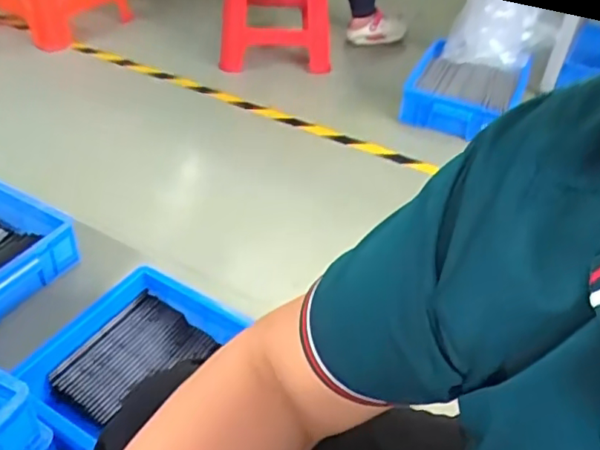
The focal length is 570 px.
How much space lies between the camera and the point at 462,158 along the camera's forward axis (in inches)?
10.85

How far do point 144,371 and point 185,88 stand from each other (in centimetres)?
128.9

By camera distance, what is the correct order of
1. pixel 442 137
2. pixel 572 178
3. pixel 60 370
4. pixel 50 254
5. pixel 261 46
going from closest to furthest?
pixel 572 178
pixel 60 370
pixel 50 254
pixel 442 137
pixel 261 46

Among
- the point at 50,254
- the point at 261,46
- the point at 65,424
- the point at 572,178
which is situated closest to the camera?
the point at 572,178

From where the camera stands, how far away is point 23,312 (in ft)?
4.208

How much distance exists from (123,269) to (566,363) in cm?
127.2

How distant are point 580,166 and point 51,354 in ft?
3.003

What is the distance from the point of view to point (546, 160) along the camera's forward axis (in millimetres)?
233

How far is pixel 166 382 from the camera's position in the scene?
465 millimetres

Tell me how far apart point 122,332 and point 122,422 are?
1.905 feet

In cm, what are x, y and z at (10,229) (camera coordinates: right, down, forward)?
(-68.8, 1.0, 135.7)

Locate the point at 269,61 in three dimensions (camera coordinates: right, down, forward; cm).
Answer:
(-11.3, -61.8, 215.7)

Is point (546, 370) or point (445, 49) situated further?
point (445, 49)

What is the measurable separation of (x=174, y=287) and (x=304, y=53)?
138.9cm

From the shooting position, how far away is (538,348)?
233mm

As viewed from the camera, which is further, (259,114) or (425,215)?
(259,114)

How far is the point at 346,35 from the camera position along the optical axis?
1668 mm

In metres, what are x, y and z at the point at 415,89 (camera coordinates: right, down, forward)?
(0.291, -0.341, 1.439)

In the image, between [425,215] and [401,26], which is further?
[401,26]

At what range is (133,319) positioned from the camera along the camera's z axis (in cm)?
103.3

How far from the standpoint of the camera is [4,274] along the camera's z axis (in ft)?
3.440

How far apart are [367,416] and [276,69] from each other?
1.825 metres

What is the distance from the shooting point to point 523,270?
0.228 meters
